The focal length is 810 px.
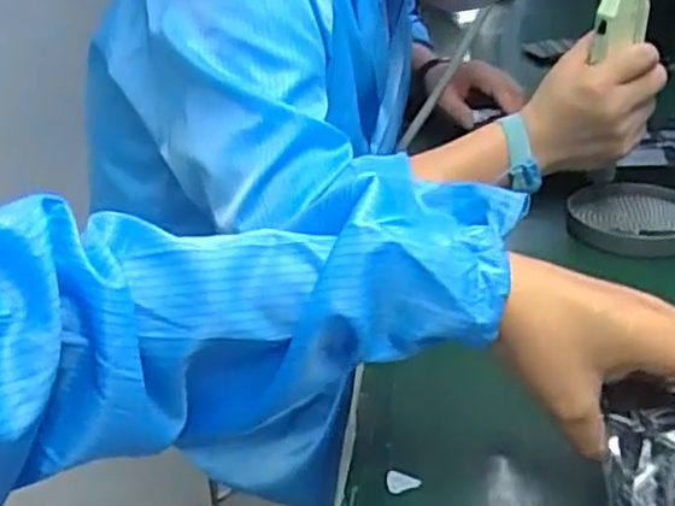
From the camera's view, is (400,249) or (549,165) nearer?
(400,249)

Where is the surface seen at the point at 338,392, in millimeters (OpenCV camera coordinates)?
(1, 147, 852)

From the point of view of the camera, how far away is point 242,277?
372 mm

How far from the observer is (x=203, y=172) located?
69.4 centimetres

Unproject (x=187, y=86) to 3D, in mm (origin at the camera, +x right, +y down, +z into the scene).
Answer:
(-131, -145, 701)

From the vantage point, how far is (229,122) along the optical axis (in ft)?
2.192

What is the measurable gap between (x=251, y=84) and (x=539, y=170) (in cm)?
25.7

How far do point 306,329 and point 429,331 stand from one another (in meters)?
0.057

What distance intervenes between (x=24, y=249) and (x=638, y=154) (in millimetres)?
635

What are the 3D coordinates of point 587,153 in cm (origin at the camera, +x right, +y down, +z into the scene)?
(21.1, -8.4, 68.6)

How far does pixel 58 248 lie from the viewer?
347mm

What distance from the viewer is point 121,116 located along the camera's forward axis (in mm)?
780

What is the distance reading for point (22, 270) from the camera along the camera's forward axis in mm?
339

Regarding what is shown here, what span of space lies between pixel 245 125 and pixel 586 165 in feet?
0.963

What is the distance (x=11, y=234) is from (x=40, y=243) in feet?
0.040

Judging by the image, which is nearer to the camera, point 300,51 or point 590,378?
point 590,378

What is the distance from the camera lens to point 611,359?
1.249 ft

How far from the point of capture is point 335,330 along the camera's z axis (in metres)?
0.379

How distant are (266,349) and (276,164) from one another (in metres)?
0.292

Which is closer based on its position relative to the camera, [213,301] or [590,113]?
[213,301]

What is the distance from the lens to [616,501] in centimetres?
38.3
